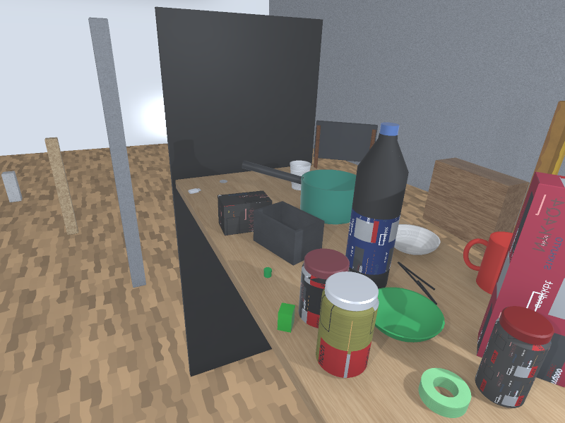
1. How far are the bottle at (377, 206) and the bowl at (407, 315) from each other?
approx. 19.8 cm
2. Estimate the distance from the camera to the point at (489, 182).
approx. 254.3 cm
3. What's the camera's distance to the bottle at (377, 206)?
approx. 62.3 cm
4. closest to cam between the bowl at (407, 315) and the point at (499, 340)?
the point at (499, 340)
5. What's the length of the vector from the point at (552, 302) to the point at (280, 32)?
approx. 103.8 cm
